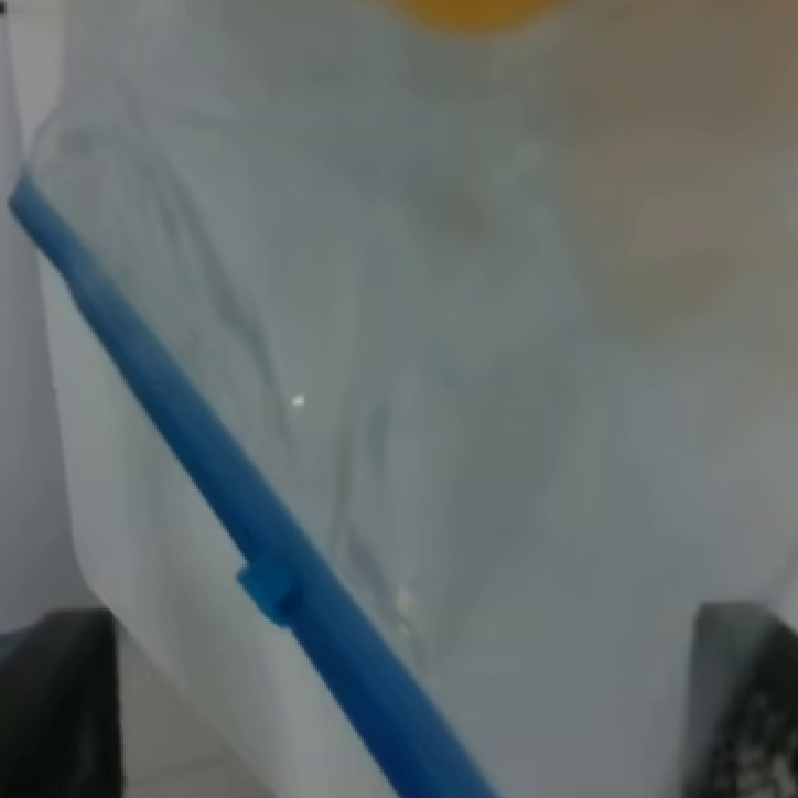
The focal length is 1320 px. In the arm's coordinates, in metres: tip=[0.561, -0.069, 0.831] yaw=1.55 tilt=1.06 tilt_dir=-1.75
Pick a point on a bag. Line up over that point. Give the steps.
Bag: at (538, 375)
Going straight down, the gripper lands: right of the image
Gap right in the image ~ -0.126 m
Gap up in the image ~ -0.015 m
Image right, in the arm's axes = (cos(yaw), sin(yaw)) = (cos(1.55), sin(1.55)) = (0.021, 1.000)
Image up, in the arm's axes = (-sin(yaw), cos(yaw)) = (-1.000, 0.021)
Move = gap right * image right + gap up * image up = -0.126 * (0.021, 1.000) + (-0.015) * (-1.000, 0.021) = (0.012, -0.126) m
New position = tip + move = (0.561, -0.069) + (0.012, -0.126) = (0.573, -0.195) m
Distance to move = sqrt(0.012**2 + (-0.126)**2) = 0.127 m
Lined up before moving (within 0.02 m)? 0.127 >= 0.02, so no
